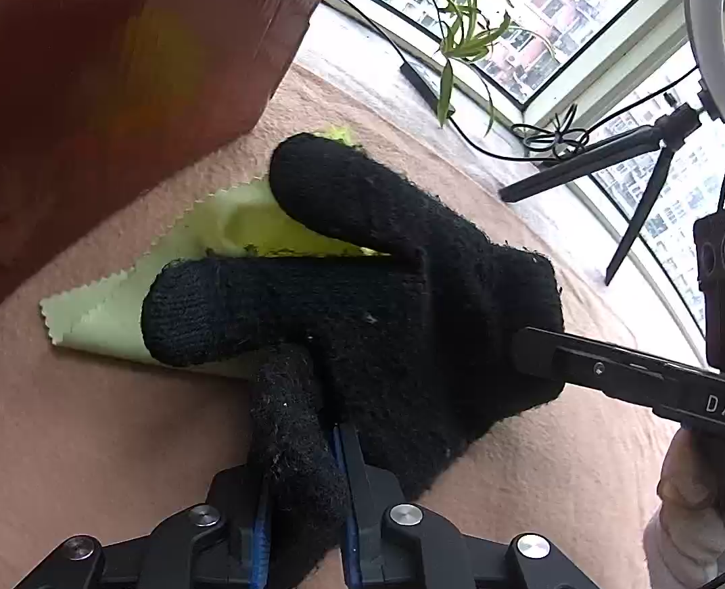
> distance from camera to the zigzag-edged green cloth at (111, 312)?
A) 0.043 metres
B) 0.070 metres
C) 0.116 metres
C) 0.116 metres
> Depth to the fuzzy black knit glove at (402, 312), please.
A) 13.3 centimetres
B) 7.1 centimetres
A) 13.3 centimetres
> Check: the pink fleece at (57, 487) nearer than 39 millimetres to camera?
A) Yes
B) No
B) No
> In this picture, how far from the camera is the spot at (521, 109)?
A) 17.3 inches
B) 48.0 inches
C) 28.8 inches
A) 17.3 inches
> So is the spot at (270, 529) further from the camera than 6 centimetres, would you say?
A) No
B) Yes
B) Yes
